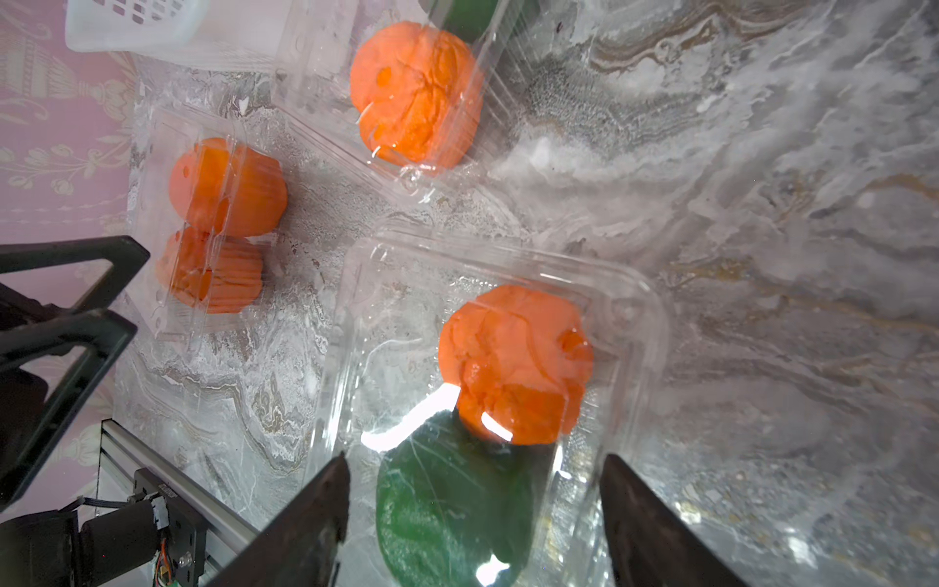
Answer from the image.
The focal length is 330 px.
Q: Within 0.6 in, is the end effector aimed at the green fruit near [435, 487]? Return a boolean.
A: False
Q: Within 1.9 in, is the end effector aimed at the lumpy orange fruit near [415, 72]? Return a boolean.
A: False
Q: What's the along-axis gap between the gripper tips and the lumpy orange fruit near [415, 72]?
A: 0.117 m.
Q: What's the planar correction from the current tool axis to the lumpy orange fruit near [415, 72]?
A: 0.027 m left, 0.103 m up.
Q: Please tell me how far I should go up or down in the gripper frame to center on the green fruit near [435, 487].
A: 0.030 m down.
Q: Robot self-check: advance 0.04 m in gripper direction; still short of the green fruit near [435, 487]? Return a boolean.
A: False
